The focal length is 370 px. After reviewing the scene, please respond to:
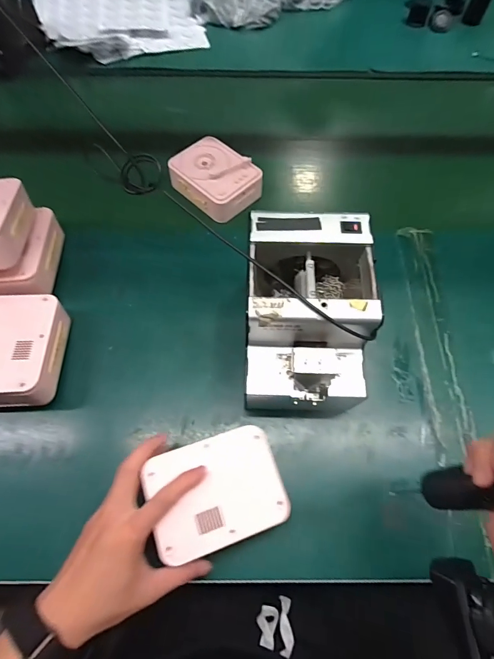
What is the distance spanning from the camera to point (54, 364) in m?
0.433

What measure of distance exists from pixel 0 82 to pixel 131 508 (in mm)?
824

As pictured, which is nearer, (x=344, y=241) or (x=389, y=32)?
(x=344, y=241)

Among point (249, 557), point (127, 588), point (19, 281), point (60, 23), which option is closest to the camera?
point (127, 588)

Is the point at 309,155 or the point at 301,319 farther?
the point at 309,155

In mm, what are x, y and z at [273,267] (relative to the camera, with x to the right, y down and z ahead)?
(30, -71, 418)

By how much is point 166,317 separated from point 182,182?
0.718 feet

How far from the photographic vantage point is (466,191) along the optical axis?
2.447 ft

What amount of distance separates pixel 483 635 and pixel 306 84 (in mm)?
934

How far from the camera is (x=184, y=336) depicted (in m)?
0.488

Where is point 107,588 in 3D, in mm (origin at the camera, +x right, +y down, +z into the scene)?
(-118, 219, 312)

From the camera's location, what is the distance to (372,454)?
42.4 centimetres

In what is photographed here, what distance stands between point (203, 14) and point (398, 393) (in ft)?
2.836

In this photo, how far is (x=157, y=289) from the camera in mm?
486

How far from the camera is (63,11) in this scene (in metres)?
0.766

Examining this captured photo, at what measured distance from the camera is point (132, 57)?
0.739 metres

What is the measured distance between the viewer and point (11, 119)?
0.747m

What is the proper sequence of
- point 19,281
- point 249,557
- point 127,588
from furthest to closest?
point 19,281 > point 249,557 > point 127,588

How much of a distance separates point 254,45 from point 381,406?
781 millimetres

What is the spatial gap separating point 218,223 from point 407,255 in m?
0.282

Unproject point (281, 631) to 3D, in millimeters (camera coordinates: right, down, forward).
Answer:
(40, 345, 422)

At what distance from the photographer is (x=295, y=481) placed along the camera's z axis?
0.412m

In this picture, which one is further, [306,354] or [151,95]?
[151,95]
